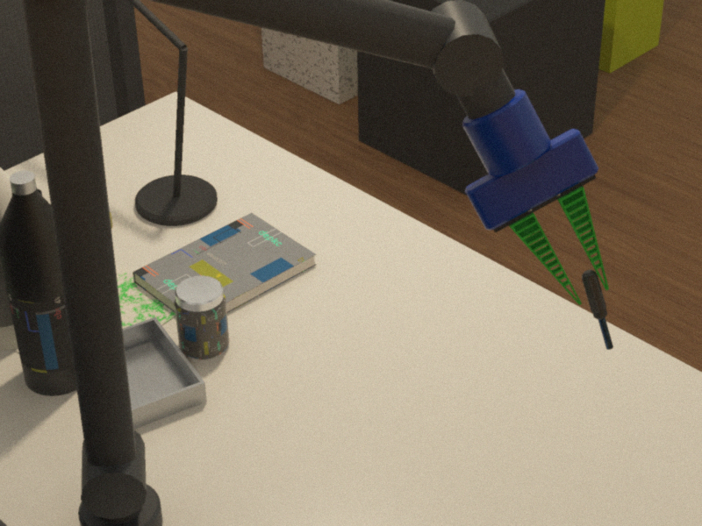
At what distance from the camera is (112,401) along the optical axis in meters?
1.52

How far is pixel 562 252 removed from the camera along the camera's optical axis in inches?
123.09

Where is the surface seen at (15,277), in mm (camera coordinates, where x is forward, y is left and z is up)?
(1741, 412, -18)

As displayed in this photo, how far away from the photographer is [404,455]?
1752mm

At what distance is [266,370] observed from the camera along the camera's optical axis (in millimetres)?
1887

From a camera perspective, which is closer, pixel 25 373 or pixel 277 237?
pixel 25 373

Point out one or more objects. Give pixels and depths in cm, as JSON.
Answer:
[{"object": "tray", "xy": [159, 374], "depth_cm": 187.6}, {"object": "book", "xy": [230, 259], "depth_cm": 205.4}]

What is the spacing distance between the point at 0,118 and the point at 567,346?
3.777 ft

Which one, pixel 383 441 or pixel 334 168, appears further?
pixel 334 168

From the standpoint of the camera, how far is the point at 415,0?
314.5 cm

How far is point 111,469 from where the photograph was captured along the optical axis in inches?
61.53

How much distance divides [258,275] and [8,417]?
410mm

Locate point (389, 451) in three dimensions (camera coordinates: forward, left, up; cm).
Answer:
(175.9, -4.7, -23.3)

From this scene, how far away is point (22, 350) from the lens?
1821 mm

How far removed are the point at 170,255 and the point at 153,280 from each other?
6.2 centimetres

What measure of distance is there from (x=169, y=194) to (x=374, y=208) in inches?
12.52

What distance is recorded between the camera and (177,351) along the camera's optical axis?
1868 millimetres

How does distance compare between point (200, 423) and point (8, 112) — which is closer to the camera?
point (200, 423)
